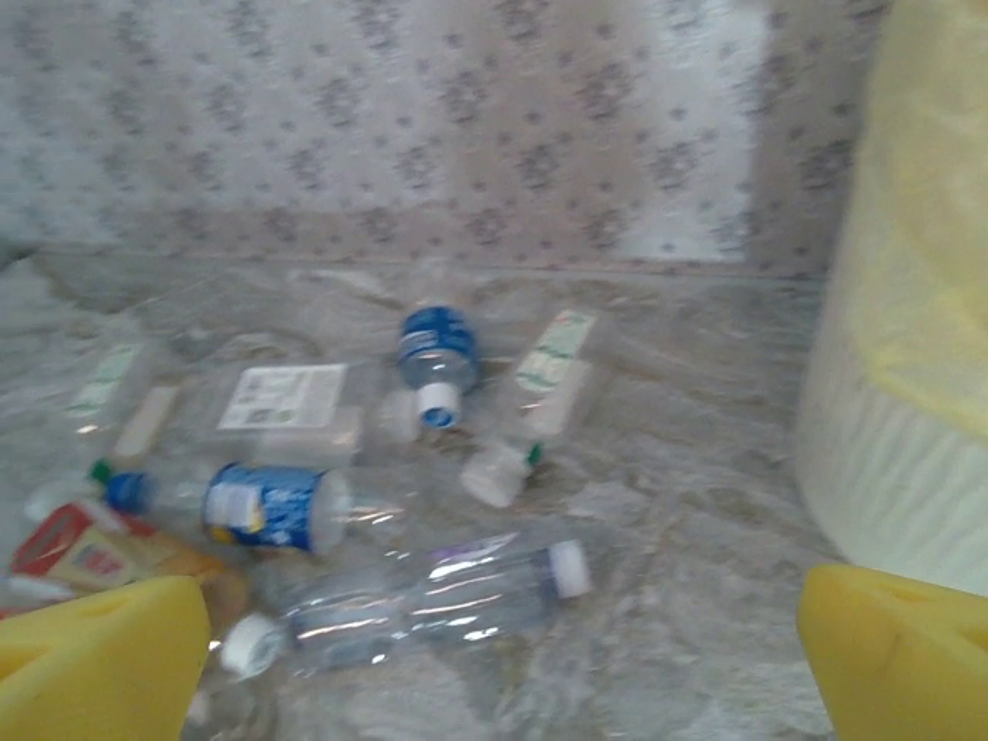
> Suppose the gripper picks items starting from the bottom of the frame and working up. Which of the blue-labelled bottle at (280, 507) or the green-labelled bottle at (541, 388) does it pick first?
the blue-labelled bottle
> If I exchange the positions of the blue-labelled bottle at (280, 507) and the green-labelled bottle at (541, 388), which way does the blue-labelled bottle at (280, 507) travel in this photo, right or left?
right
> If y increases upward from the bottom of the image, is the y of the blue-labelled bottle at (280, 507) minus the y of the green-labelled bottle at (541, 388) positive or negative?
negative
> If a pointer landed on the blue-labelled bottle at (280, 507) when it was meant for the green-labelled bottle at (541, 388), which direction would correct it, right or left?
right
